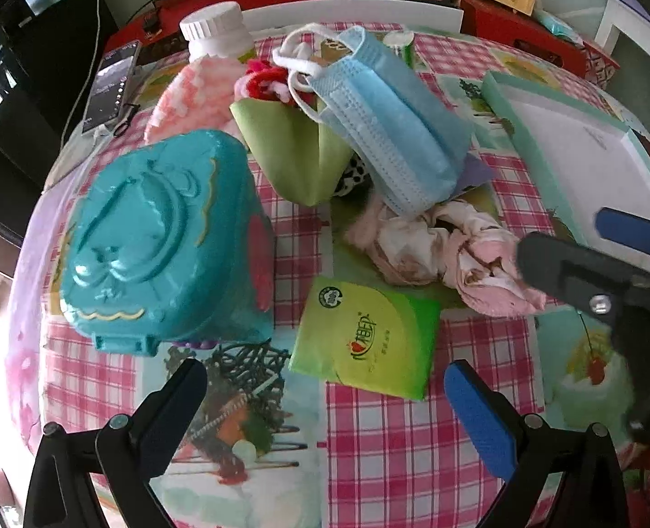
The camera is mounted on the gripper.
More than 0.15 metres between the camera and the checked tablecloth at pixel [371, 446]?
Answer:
no
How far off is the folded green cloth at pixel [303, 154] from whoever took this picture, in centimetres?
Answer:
~13.0 centimetres
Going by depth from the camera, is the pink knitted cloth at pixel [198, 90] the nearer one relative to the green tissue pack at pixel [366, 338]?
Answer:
no
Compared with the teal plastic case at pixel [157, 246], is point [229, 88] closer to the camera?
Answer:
no
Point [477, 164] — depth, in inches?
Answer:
~6.0 inches
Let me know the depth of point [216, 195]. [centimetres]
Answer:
~7.7 centimetres
